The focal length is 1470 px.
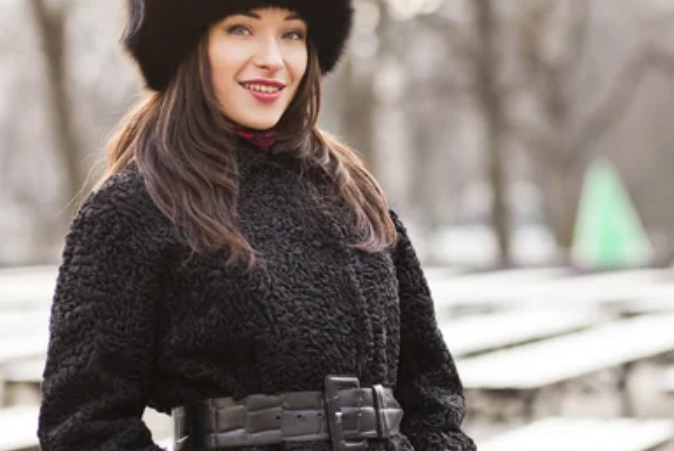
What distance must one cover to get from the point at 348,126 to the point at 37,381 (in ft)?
50.9

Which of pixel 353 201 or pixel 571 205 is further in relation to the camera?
pixel 571 205

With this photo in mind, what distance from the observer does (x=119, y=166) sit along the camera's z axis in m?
2.45

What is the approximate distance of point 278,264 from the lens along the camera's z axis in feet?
7.72

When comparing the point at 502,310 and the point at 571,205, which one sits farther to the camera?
the point at 571,205

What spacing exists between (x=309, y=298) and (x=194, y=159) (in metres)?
0.29

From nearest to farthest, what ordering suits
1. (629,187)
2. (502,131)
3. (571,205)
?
(502,131) → (571,205) → (629,187)

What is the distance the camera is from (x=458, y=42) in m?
22.4

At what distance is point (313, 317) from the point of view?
2.32m

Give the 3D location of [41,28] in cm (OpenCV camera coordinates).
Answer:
(-334, -222, 1660)

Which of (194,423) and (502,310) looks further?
(502,310)

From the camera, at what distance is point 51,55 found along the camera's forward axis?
16.7m

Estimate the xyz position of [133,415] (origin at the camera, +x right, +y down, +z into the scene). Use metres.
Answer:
(-0.32, 0.29, 2.29)

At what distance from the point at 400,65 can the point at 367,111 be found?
3.59m

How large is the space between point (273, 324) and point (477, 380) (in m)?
5.06

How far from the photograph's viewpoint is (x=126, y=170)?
7.83 ft

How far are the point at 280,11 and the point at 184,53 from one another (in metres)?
0.18

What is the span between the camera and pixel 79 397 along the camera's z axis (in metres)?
2.24

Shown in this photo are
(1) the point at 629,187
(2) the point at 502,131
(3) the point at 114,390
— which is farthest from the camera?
(1) the point at 629,187

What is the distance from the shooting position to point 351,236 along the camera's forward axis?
2482mm

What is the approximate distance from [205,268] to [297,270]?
16 centimetres

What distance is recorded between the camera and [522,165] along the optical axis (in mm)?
51899

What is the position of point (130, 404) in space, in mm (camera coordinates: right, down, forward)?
(-317, 275, 2266)
